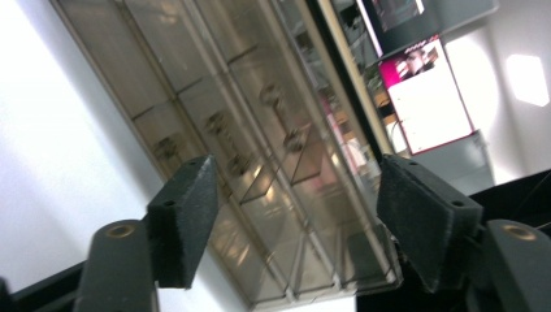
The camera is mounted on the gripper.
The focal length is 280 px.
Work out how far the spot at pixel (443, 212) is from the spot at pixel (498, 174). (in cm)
415.1

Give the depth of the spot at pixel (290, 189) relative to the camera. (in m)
0.156

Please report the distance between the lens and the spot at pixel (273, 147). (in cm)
15.0

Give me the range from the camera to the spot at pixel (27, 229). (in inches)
4.1

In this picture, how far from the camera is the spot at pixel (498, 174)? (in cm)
330.4

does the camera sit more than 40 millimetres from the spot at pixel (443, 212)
Yes

